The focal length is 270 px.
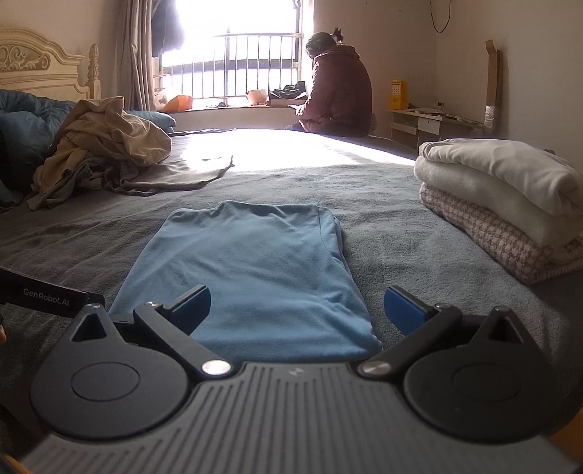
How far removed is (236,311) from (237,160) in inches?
25.61

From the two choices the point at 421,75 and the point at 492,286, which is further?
the point at 421,75

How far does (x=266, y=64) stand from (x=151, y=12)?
58.42 inches

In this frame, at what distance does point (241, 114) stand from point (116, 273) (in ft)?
7.597

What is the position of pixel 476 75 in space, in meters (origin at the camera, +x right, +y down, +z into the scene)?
(1.469, -1.237, 1.622)

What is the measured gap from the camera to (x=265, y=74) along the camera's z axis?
280.7 centimetres

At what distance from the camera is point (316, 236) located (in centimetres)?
32.2

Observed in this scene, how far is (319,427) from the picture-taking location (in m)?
0.036

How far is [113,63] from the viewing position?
5.751 feet

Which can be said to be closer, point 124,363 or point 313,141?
point 124,363

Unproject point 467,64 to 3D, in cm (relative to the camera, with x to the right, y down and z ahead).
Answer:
(145.0, -137.7, 168.6)

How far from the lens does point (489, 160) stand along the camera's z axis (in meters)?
0.270

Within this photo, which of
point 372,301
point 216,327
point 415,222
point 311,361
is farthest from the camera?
point 415,222

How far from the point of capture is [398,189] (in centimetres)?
57.0

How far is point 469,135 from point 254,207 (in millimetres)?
1955

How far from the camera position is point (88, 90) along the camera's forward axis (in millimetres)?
1417

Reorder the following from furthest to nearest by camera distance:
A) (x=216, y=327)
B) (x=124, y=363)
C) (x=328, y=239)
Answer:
1. (x=328, y=239)
2. (x=216, y=327)
3. (x=124, y=363)

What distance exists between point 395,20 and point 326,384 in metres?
2.916

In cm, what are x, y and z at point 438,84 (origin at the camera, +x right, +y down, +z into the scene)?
(137.8, -138.3, 213.6)

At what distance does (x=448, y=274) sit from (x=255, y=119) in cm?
236.3

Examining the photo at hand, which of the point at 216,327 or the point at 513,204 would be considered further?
the point at 513,204

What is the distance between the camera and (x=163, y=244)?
1.047 feet

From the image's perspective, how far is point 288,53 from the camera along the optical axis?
273.5 cm
